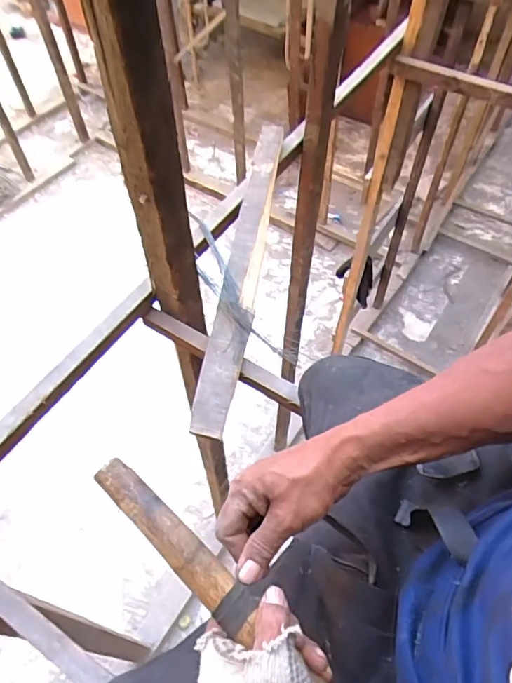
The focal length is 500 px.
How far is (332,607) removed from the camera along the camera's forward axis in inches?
17.76

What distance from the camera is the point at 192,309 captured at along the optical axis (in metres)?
0.933

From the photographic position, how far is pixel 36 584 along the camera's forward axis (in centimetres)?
239.0

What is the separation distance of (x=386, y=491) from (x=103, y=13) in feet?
1.870

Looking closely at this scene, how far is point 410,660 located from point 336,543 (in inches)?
5.63

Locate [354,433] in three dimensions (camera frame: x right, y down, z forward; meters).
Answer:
(0.078, 0.073, 0.391)

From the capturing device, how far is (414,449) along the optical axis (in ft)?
1.293

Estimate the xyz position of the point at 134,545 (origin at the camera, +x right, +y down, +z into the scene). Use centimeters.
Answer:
(-58.5, 98.3, 238.9)

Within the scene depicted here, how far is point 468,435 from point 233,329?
20.33 inches

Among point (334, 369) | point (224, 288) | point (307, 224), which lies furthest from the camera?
point (307, 224)

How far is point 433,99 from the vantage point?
1969 mm

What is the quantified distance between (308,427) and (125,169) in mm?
434

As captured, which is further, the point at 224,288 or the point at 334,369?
the point at 224,288

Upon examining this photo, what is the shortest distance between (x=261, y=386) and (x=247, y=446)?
6.122 feet

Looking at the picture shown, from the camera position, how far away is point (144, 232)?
75.7cm

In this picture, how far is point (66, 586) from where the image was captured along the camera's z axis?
2373 mm

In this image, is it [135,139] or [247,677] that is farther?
[135,139]

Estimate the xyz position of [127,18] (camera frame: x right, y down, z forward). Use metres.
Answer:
(-0.140, -0.351, 0.540)

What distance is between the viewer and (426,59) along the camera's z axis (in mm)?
1369

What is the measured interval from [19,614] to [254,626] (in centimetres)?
43.0

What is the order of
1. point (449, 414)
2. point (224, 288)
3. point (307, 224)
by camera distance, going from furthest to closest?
1. point (307, 224)
2. point (224, 288)
3. point (449, 414)

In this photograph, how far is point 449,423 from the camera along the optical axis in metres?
0.379

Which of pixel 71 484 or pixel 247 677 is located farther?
pixel 71 484
